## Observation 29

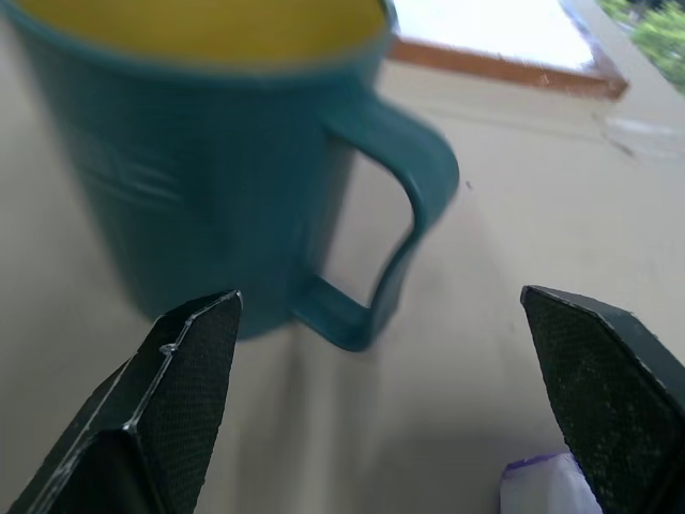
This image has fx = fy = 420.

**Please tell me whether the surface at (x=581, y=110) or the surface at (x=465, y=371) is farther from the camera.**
The surface at (x=581, y=110).

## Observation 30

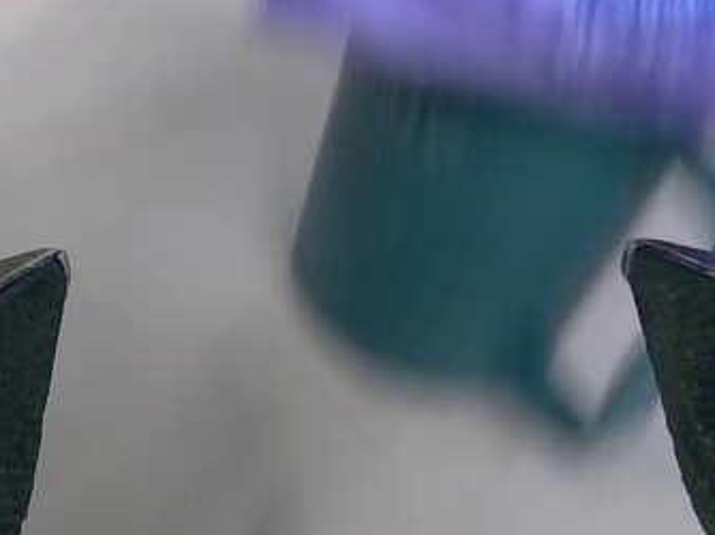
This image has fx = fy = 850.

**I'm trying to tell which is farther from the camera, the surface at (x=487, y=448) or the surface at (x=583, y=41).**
The surface at (x=487, y=448).

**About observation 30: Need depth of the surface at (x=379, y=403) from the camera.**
Roughly 7.5 inches.

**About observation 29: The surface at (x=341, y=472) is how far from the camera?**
That's 4.6 inches.

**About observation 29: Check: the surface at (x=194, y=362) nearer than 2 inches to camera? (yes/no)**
No.

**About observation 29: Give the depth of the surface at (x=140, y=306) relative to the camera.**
About 5.0 inches from the camera.

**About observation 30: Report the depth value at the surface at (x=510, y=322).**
Its depth is about 7.6 inches.

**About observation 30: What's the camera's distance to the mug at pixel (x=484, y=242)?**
I'd say 6.9 inches.

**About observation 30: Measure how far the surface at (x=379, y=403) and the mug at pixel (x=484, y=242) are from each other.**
Best guess: 1.7 inches.

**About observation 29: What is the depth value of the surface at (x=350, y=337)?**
Roughly 5.5 inches.

